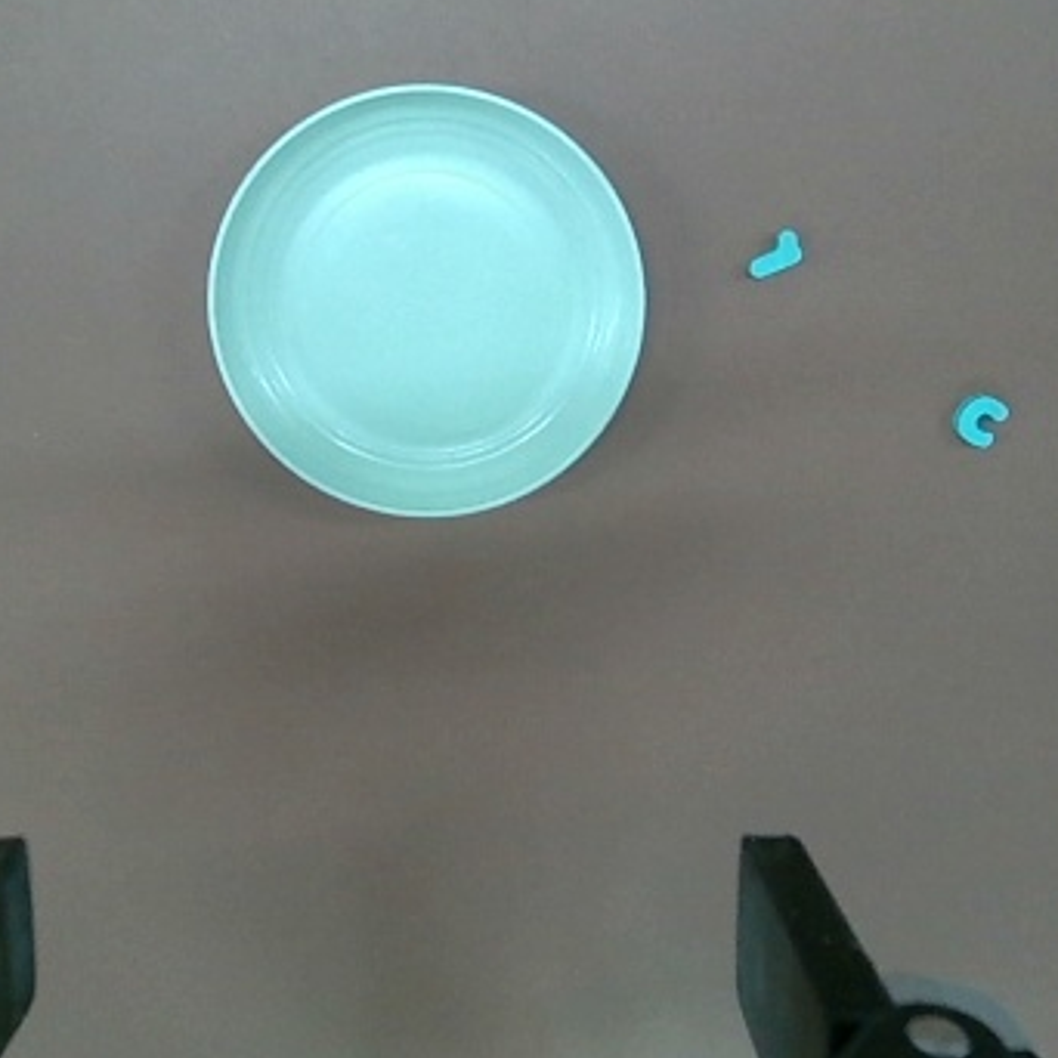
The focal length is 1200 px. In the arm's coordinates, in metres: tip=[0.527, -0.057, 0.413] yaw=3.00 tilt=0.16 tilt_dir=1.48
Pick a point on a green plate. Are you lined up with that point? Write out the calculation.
Green plate: pixel (425, 279)
Going straight down, the gripper lands at: (433, 330)
Gap right in the picture ≈ -0.003 m
Gap up in the picture ≈ 0.024 m
Picture right, in the arm's axes = (cos(yaw), sin(yaw)) = (cos(3.00), sin(3.00)) = (-0.990, 0.141)
Picture up, in the arm's axes = (-sin(yaw), cos(yaw)) = (-0.141, -0.990)
Move = gap right × picture right + gap up × picture up = -0.003 × (-0.990, 0.141) + 0.024 × (-0.141, -0.990) = (0.000, -0.024) m
New position = tip + move = (0.527, -0.057) + (0.000, -0.024) = (0.527, -0.081) m
Distance to move = √(0.000² + (-0.024)²) = 0.024 m
Lined up (within 0.02 m)? 0.024 ≥ 0.02, so no
